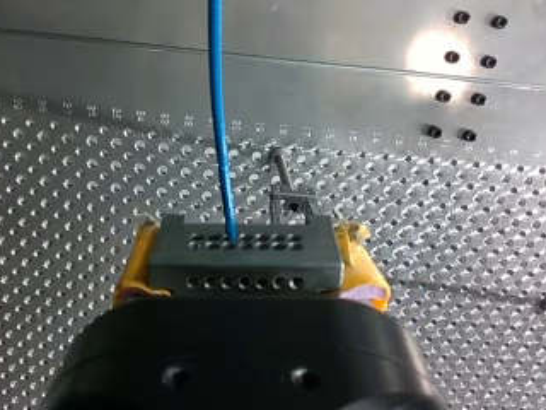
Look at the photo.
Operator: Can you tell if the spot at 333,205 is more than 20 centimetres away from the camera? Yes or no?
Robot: yes
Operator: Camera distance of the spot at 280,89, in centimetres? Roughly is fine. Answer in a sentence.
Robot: Seen from the camera, the spot at 280,89 lies at a depth of 44 centimetres.
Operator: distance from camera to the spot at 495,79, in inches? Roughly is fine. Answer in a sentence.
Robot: The distance between the lens and the spot at 495,79 is 18 inches.
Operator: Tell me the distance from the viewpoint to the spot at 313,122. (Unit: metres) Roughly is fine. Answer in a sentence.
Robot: The spot at 313,122 is at a depth of 0.45 metres.
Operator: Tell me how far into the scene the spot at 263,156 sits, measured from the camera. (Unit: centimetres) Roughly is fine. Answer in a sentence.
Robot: The estimated depth of the spot at 263,156 from the camera is 46 centimetres.
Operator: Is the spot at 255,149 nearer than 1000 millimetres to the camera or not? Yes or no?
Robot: yes
